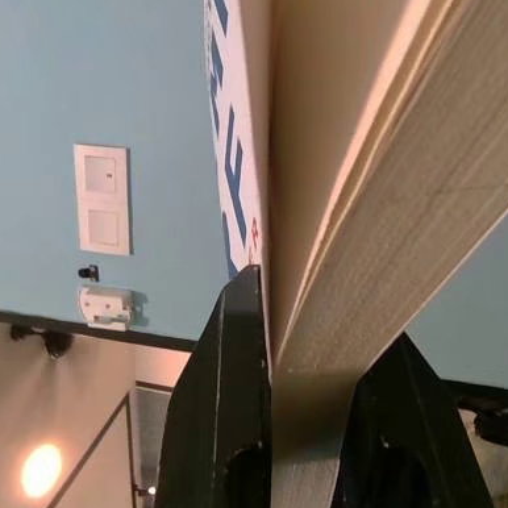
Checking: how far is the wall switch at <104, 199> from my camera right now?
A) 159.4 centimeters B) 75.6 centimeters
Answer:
B)
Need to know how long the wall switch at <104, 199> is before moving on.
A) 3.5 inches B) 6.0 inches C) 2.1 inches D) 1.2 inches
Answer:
B)
